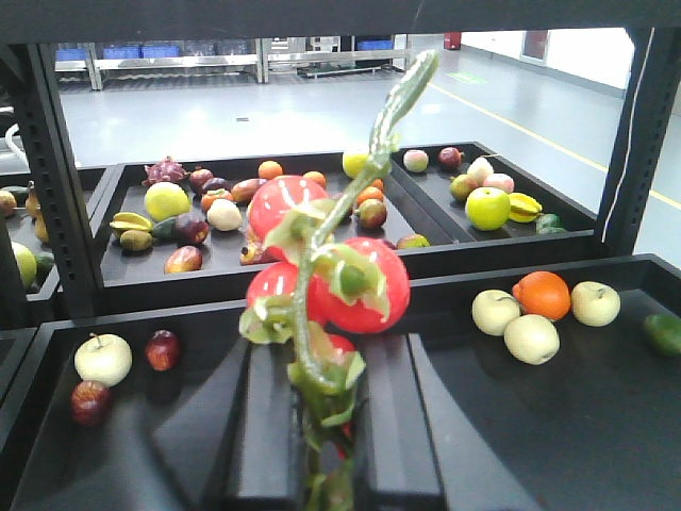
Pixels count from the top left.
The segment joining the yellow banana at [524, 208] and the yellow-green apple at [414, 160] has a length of 17.8 inches.
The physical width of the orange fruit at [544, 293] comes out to 3.6 inches.
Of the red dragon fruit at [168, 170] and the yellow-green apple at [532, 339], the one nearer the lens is the yellow-green apple.
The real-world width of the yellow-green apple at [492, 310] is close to 2.9 inches.
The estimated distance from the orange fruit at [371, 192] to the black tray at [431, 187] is 12.1 inches.
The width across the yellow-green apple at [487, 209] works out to 4.2 inches.
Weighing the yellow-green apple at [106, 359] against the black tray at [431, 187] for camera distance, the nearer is the yellow-green apple.
